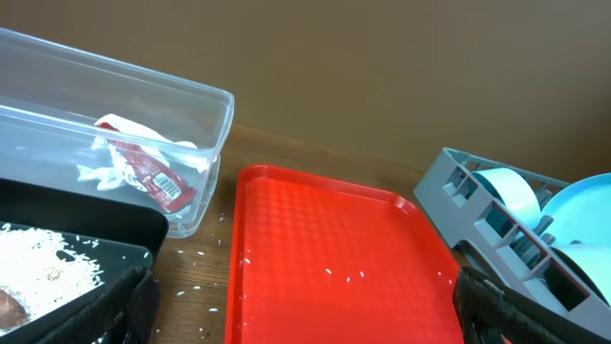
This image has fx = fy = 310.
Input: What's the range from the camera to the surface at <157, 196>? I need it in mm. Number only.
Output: 336
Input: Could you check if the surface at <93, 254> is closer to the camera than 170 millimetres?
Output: no
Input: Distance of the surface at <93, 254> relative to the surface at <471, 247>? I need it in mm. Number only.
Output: 466
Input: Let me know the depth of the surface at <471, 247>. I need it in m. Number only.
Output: 0.45
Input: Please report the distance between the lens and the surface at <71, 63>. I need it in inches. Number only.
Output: 15
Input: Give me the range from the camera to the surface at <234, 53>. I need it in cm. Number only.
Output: 55
